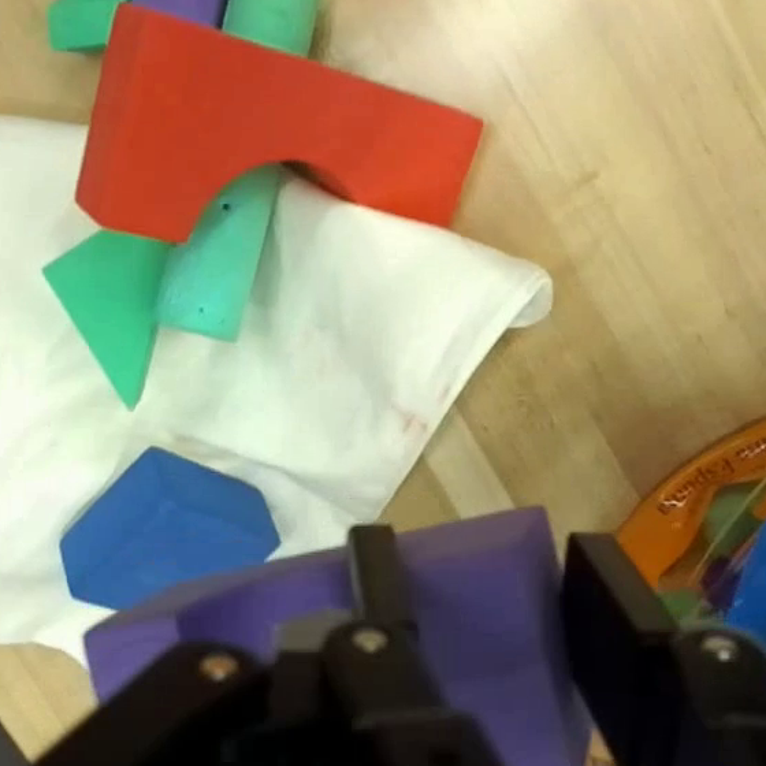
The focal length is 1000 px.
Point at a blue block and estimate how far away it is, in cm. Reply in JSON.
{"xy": [177, 527], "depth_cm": 46.0}
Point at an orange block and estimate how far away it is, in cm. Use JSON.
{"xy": [219, 107], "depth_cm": 36.1}
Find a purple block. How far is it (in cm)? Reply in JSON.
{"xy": [480, 561], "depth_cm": 15.3}
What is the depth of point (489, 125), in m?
0.44
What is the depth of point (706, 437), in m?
0.46
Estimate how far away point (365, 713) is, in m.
0.11
